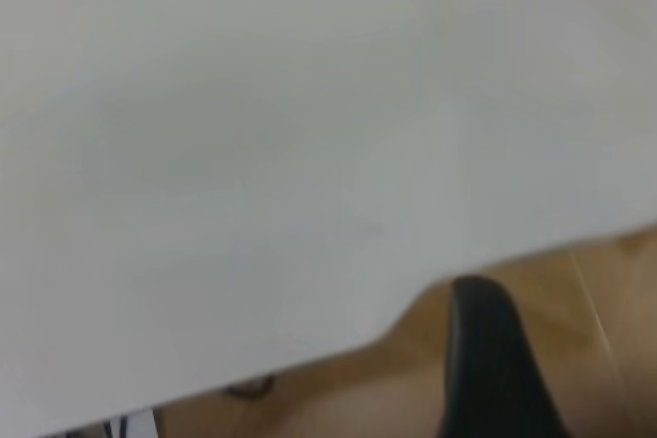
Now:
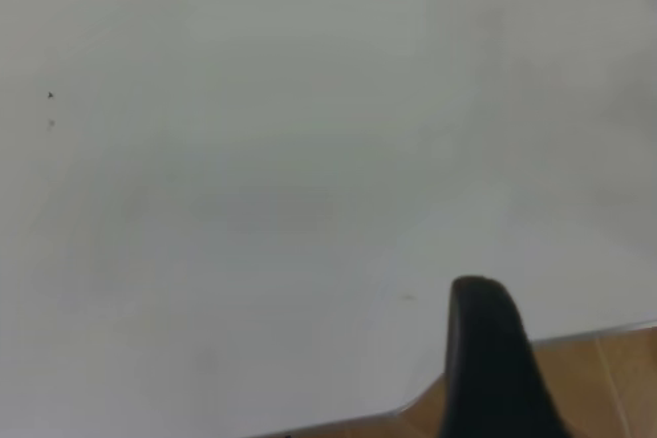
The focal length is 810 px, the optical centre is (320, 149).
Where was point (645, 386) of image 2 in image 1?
[610, 266]
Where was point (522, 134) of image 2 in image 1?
[475, 40]
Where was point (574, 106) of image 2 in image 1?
[527, 5]
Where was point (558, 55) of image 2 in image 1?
out of view
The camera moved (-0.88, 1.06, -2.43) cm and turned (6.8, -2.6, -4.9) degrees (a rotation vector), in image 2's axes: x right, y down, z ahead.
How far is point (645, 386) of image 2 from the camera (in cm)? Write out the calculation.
In image 1: (610, 266)
Lens distortion: small
Without the rotation = (610, 266) rotated by (-6.8, 2.6, 4.9) degrees = (645, 397)
Disparity in y = 397 - 386 = 11 px
Pixels from centre = 397 - 149 = 248 px
Depth = (focal length * move down - pixels from centre * move ahead) / disparity = (810 * 1.06 - 248 * (-2.43)) / 11 = (858.6 - (-602.64)) / 11 = 1461.24 / 11 = 132.8 cm
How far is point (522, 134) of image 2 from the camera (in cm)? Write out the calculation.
In image 1: (475, 40)
Lens distortion: small
Without the rotation = (475, 40) rotated by (-6.8, 2.6, 4.9) degrees = (517, 151)
Disparity in y = 151 - 134 = 17 px
Pixels from centre = 151 - 149 = 2 px
Depth = (focal length * move down - pixels from centre * move ahead) / disparity = (810 * 1.06 - 2 * (-2.43)) / 17 = (858.6 - (-4.86)) / 17 = 863.46 / 17 = 50.8 cm
